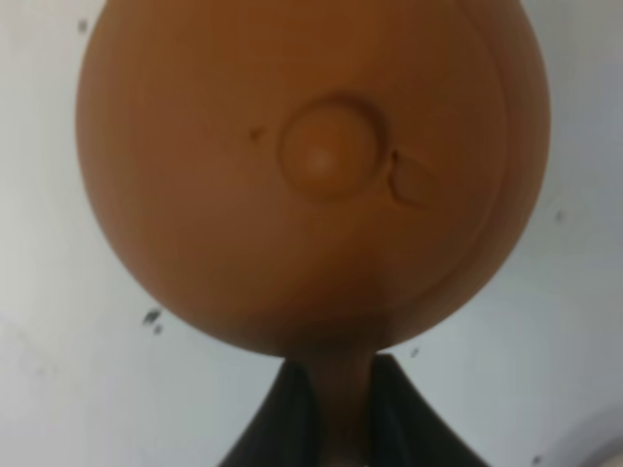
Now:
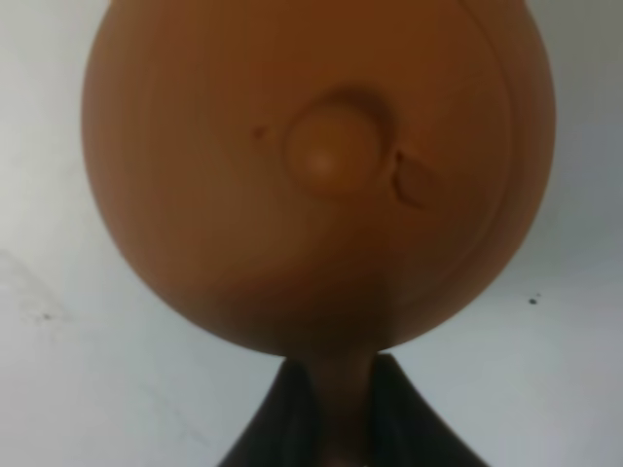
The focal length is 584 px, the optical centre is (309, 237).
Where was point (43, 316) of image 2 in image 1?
[27, 379]
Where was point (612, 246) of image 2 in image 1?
[457, 316]
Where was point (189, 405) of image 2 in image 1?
[141, 450]
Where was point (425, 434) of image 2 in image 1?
on the gripper
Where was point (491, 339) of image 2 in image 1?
hidden
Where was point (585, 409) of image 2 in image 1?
hidden
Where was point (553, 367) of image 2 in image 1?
hidden
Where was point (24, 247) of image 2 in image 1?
[17, 325]
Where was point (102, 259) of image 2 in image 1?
[77, 333]
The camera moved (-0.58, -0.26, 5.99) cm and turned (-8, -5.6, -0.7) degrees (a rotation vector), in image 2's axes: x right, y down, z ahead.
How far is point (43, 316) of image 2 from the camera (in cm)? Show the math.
In image 1: (27, 379)
Lens distortion: small
Corrected for the turn = (27, 379) rotated by (8, 5.6, 0.7) degrees = (99, 288)
Shift in x = 99 - 43 = 56 px
Pixels from centre = 99 - 309 = -210 px
Depth = (focal length · move right - pixels from centre · move ahead) / shift = (584 · (-0.58) - (-210) · 5.99) / 56 = (-338.72 - (-1257.9)) / 56 = 919.18 / 56 = 16.4 cm
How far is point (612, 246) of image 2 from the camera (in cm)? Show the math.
In image 1: (457, 316)
Lens distortion: small
Corrected for the turn = (457, 316) rotated by (8, 5.6, 0.7) degrees = (517, 237)
Shift in x = 517 - 612 = -95 px
Pixels from centre = 517 - 309 = 208 px
Depth = (focal length · move right - pixels from centre · move ahead) / shift = (584 · (-0.58) - 208 · 5.99) / (-95) = (-338.72 - 1245.92) / (-95) = -1584.64 / (-95) = 16.7 cm
